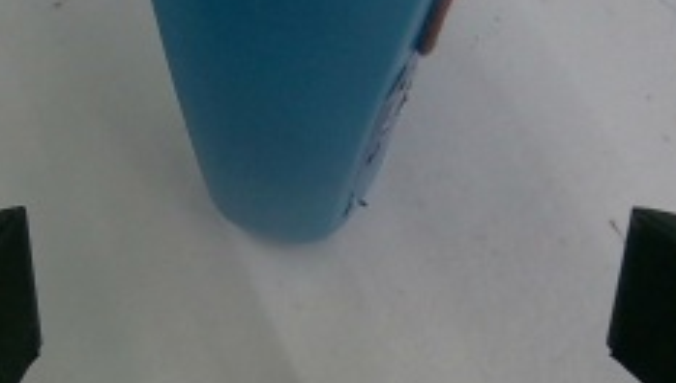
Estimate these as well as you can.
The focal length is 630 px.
### how far away is point (512, 271) from the camera in this shot
A) 36 inches B) 8 inches C) 17 inches D) 79 inches
B

### I'd like the distance from the camera to point (596, 239).
A) 2 inches B) 1 inch C) 8 inches D) 4 inches
C

### Depth to point (593, 39), please.
A) 9 inches B) 5 inches
A

